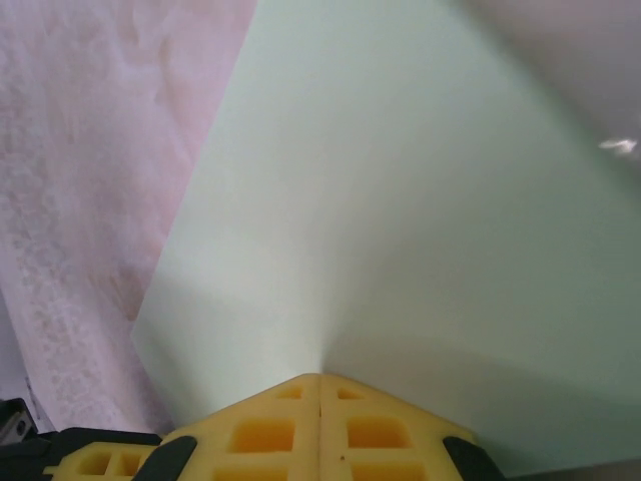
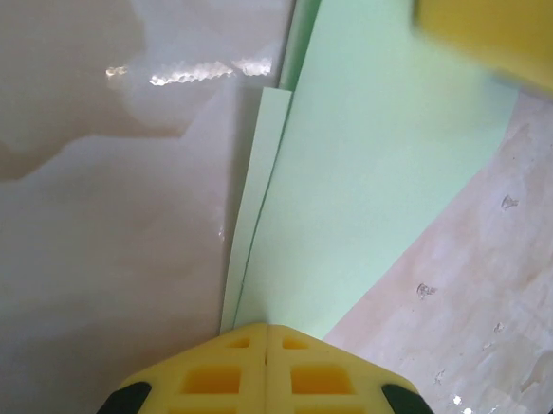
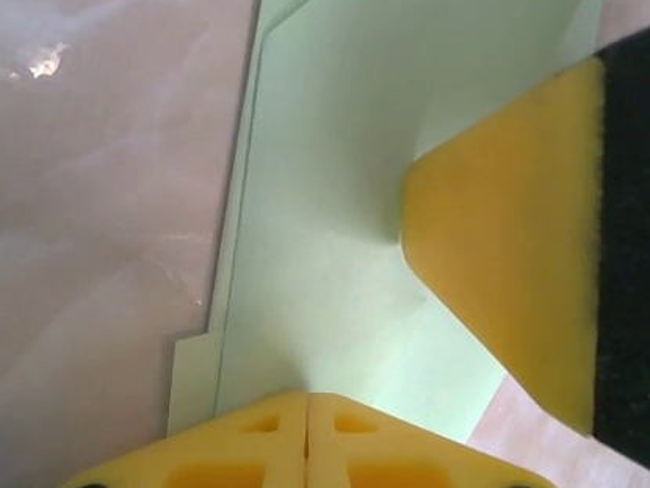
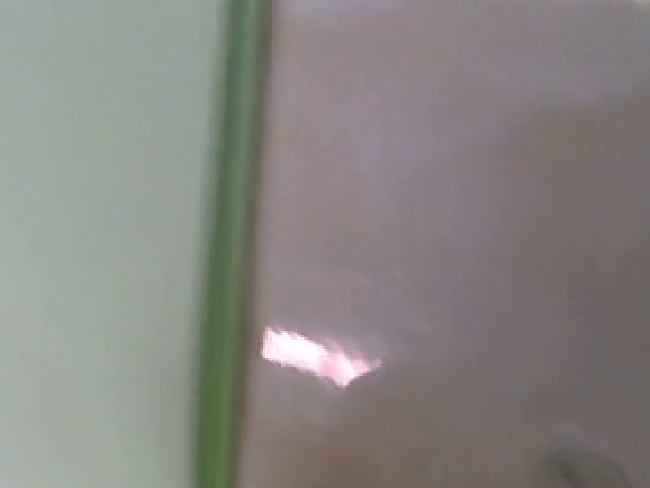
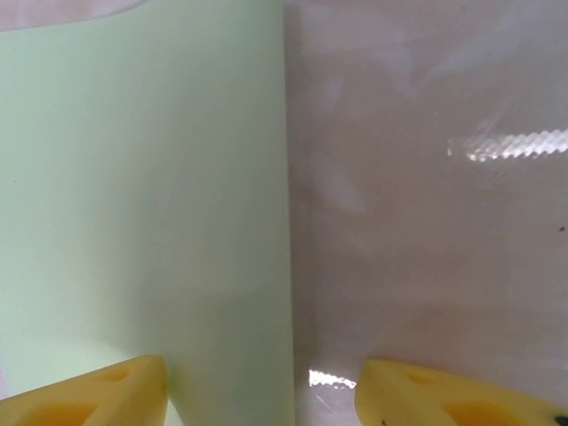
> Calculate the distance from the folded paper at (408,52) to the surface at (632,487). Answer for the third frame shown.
193 mm
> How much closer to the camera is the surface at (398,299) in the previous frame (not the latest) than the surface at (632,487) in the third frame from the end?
150 mm
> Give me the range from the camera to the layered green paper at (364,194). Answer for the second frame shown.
100 mm
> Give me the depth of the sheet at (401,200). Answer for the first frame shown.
67 mm
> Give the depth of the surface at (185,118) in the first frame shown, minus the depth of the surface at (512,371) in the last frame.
26 mm
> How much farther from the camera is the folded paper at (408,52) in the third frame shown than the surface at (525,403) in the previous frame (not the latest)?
28 mm
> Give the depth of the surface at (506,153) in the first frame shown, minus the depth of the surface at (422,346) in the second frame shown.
-89 mm
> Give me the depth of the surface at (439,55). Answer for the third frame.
101 mm
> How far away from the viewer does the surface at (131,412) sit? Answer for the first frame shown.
213 mm
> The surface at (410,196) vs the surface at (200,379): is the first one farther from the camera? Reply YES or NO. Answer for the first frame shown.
NO
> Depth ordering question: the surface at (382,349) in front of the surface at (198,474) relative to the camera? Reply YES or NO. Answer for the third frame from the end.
NO
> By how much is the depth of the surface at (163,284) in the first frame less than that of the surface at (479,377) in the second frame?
44 mm
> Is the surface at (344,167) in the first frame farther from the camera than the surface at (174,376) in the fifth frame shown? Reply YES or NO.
NO
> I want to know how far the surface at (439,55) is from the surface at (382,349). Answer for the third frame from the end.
51 mm
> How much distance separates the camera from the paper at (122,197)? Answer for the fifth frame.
88 mm
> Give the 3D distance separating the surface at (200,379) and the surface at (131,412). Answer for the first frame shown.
104 mm
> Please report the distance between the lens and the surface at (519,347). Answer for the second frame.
208 mm
